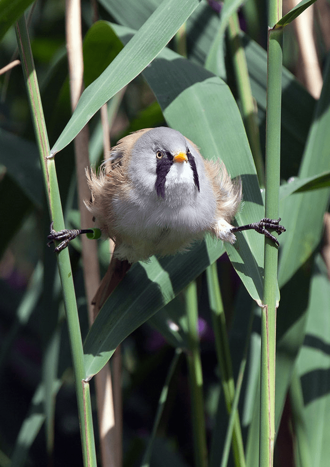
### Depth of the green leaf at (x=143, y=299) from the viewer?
The estimated depth of the green leaf at (x=143, y=299) from the camera is 0.252 m.

